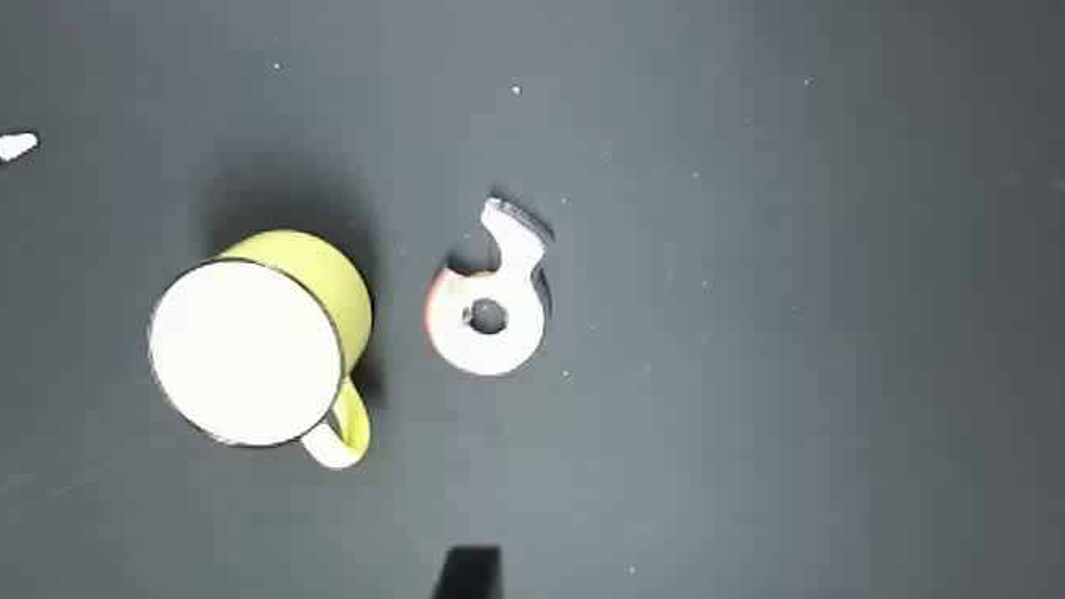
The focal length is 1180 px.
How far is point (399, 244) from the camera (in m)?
0.624
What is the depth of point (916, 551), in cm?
68.2
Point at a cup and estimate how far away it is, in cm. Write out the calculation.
Position in the image: (259, 321)
Endpoints: (258, 446), (261, 235)
Apparent size = √((261 − 258)² + (446 − 235)²) = 211 px
Actual size ≈ 10.7 cm
Distance = focal length × actual size ÷ apparent size = 1180 × 10.7 ÷ 211 = 59.8 cm
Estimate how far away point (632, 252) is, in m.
0.618
